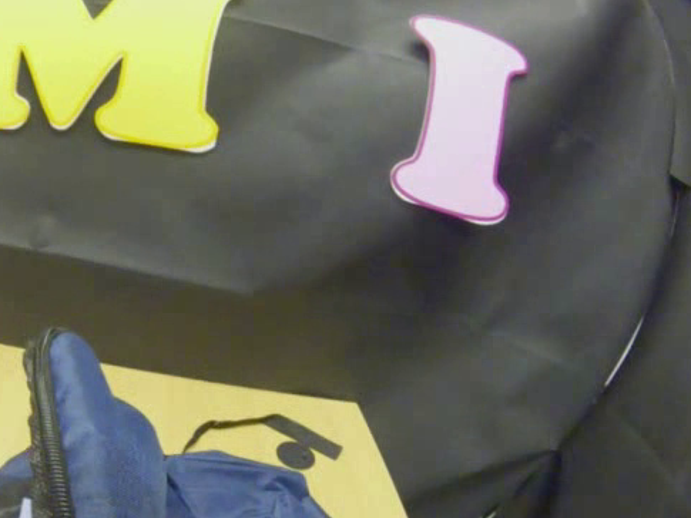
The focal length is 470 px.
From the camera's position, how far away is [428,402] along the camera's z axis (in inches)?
31.91

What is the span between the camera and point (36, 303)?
0.571m

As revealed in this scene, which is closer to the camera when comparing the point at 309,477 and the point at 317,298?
the point at 309,477

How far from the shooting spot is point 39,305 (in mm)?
574

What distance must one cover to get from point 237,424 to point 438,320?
36.7 centimetres

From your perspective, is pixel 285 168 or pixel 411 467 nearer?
pixel 285 168

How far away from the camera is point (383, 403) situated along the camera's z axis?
80.2cm

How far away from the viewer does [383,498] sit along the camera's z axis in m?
0.587

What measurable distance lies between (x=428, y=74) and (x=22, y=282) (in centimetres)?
66.9

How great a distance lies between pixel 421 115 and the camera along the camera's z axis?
2.040ft

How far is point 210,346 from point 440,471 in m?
0.562

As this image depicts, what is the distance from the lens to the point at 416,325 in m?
0.748

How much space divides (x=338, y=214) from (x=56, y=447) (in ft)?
1.904

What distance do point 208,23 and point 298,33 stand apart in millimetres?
112

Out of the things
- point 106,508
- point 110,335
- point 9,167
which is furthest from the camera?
point 110,335

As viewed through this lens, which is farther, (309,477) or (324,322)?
(324,322)

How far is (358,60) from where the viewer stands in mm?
586

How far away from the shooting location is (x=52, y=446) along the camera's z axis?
0.262 feet

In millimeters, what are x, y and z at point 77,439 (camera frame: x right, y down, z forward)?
(-59, 46, 85)

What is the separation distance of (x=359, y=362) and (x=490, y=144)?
0.443 meters

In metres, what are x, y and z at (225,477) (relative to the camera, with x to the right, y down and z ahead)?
(-0.112, 0.255, 0.428)

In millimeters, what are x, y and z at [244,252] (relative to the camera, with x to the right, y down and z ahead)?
(-136, -10, 631)

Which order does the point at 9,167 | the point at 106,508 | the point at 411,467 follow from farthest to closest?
the point at 411,467 → the point at 9,167 → the point at 106,508
